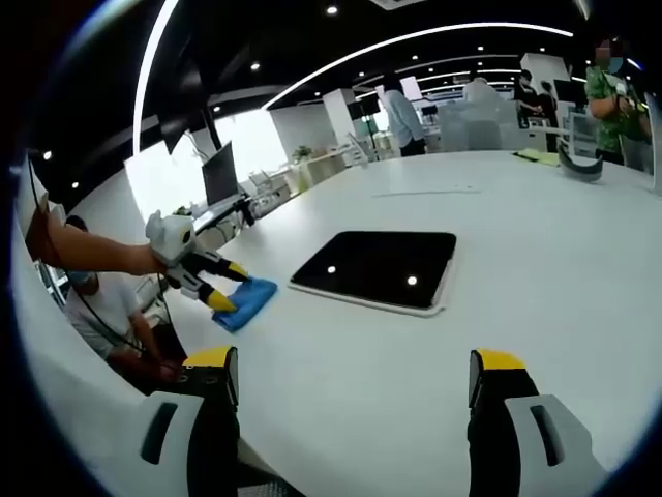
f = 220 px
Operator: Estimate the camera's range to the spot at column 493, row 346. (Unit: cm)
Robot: About 14 centimeters.
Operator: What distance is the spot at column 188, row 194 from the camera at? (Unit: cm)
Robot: 324 centimeters.
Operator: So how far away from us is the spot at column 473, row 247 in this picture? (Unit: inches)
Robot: I'd estimate 11 inches.
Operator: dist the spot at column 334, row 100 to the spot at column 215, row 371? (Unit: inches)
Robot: Straight line: 257 inches.
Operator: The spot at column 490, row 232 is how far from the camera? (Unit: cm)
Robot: Approximately 28 centimeters.
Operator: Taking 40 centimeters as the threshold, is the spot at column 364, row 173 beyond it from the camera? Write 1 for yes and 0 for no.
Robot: 1
